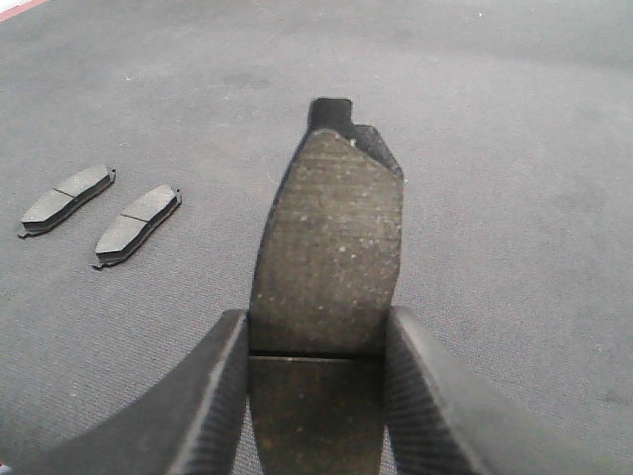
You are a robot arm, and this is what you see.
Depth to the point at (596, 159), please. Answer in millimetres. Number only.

537

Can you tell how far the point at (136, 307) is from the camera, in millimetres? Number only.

406

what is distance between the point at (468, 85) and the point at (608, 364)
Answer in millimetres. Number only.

427

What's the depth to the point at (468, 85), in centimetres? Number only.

67.1

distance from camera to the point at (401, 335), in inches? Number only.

4.2

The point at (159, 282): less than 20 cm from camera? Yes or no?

No.

